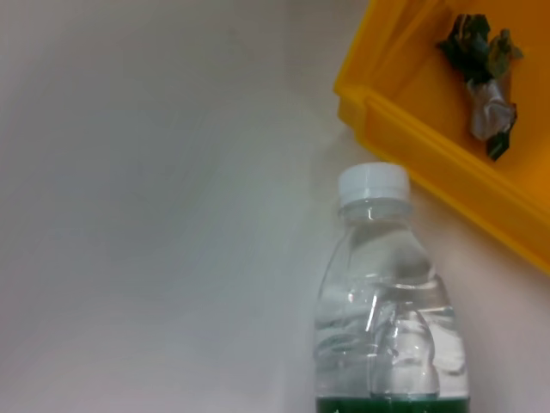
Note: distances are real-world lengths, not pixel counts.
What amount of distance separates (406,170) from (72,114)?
0.181 m

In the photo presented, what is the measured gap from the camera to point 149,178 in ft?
0.904

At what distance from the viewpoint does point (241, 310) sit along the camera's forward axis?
254 mm

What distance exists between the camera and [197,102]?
289mm

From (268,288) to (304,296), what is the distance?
0.060 feet

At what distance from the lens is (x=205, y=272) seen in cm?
26.0

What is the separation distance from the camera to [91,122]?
0.285 metres

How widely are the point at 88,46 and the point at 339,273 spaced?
0.642ft

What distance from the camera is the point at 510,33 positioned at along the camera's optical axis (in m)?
0.301

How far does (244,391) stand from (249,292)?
46 millimetres

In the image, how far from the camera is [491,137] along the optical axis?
10.45 inches

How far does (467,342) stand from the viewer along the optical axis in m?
0.250

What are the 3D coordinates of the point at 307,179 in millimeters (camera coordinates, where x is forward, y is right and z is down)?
(275, 14, -15)

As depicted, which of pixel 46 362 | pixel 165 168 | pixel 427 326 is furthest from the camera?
pixel 165 168

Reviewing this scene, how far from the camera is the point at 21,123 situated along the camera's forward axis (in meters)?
0.285

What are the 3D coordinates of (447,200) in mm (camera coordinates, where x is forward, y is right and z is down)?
(249, 79, -4)

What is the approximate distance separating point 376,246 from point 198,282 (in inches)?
3.60

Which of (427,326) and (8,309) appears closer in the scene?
(427,326)

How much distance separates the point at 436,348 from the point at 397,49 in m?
0.128

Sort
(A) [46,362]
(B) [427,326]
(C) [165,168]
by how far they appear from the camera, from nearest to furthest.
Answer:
(B) [427,326] < (A) [46,362] < (C) [165,168]

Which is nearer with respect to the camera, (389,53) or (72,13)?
(389,53)

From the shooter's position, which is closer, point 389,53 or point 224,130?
point 389,53

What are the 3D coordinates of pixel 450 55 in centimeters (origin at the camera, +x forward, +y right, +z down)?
(28.6, 9.3, -8.3)
